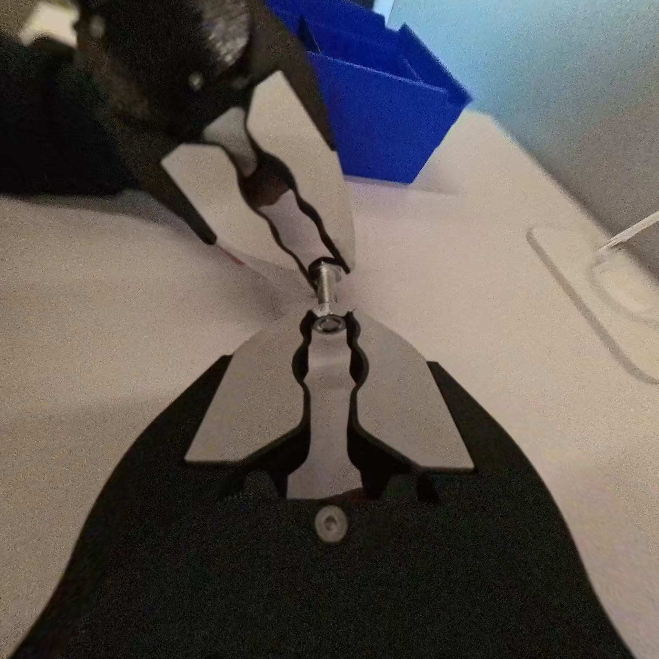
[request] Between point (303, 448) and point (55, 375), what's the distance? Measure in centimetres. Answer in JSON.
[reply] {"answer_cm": 16.8}
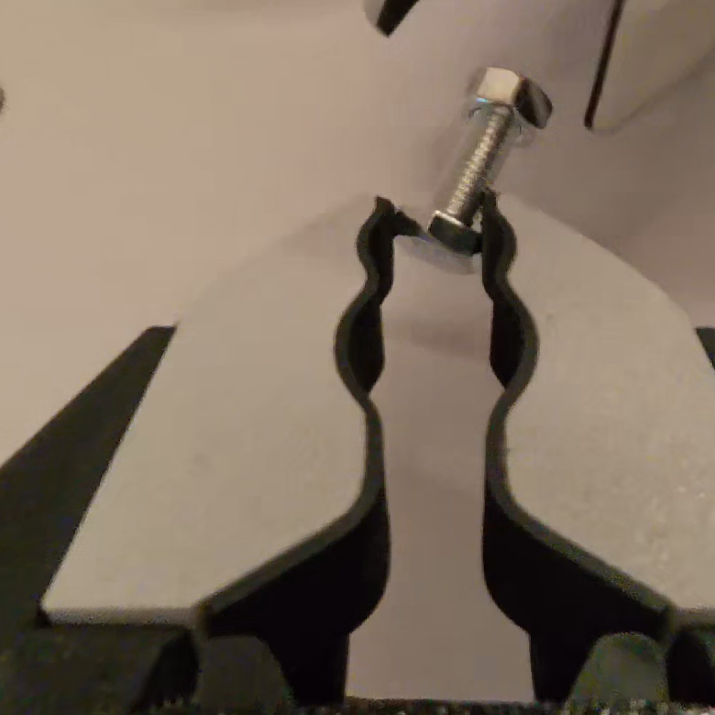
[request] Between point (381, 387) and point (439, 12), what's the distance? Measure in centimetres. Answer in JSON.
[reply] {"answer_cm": 15.5}
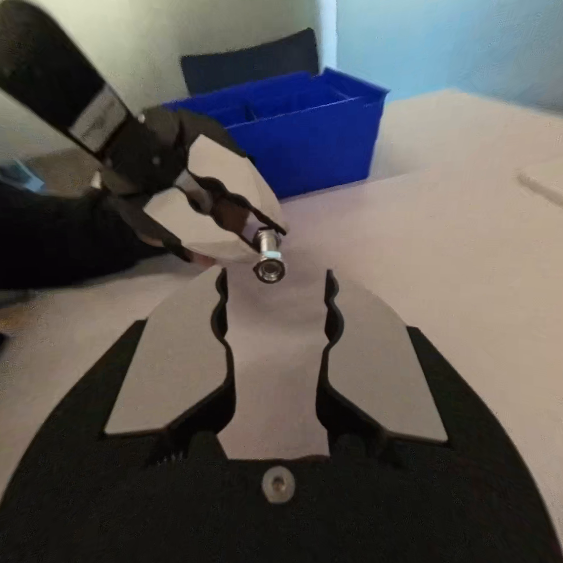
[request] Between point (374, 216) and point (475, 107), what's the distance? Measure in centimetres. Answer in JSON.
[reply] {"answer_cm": 38.7}
